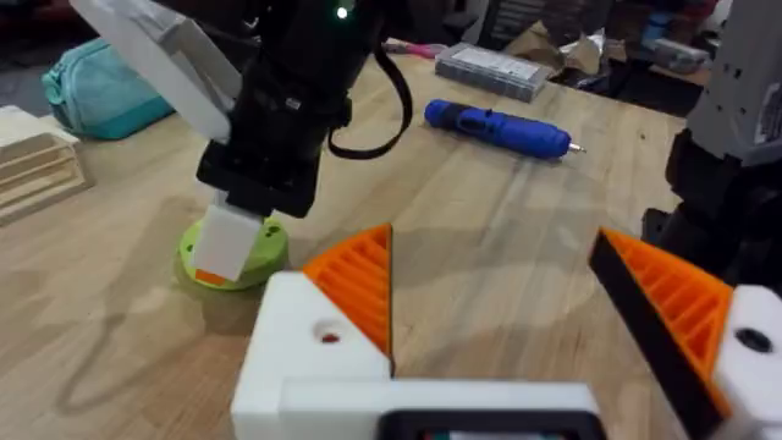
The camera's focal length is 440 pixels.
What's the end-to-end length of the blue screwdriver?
about 23.5 cm
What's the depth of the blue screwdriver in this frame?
about 59.7 cm
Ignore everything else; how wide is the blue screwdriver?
about 4.3 cm
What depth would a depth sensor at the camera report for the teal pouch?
about 50.6 cm
